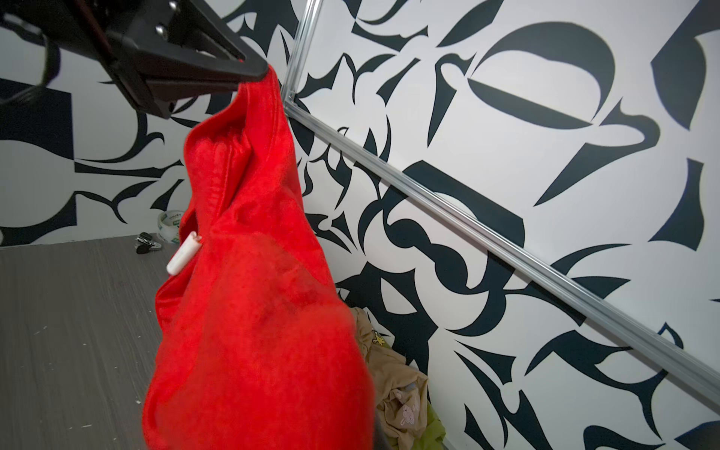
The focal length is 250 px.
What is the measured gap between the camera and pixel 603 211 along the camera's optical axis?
38.9cm

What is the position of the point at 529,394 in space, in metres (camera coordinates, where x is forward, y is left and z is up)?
(0.476, -0.349, -0.298)

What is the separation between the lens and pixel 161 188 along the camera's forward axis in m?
0.71

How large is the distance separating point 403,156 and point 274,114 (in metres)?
0.46

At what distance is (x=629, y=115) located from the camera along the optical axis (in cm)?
36.4

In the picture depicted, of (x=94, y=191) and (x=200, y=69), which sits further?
(x=94, y=191)

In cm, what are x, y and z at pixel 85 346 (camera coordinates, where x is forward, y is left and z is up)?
(43.0, 44.4, -19.2)

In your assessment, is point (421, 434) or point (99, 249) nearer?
point (421, 434)

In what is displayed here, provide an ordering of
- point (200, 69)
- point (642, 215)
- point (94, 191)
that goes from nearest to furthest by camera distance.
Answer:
point (200, 69), point (642, 215), point (94, 191)

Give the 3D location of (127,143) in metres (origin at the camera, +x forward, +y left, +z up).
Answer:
(0.604, 0.521, 0.185)

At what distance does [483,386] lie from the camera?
526 millimetres

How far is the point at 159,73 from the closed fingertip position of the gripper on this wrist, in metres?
0.20

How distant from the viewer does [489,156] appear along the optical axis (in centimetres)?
48.1

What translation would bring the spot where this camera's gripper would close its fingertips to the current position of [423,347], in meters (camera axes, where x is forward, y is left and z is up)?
(0.506, -0.187, -0.220)

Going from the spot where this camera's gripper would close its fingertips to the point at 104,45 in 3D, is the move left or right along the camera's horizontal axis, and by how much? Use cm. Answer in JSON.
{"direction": "left", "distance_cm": 13.9}

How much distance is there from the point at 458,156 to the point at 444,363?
42.9 centimetres

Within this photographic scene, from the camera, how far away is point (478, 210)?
502 mm

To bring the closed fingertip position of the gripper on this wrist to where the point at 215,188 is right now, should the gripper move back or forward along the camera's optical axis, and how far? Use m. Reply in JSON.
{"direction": "forward", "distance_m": 0.071}

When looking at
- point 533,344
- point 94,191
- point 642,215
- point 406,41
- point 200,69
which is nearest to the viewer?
point 200,69

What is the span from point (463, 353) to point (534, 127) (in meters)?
0.44

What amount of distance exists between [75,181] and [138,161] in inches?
4.95

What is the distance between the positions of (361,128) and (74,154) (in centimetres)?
64.8

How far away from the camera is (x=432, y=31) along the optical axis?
52.9 cm

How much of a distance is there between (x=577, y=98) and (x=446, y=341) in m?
0.48

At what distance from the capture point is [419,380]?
0.55 metres

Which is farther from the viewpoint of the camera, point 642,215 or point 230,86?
point 642,215

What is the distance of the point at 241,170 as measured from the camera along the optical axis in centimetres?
17.3
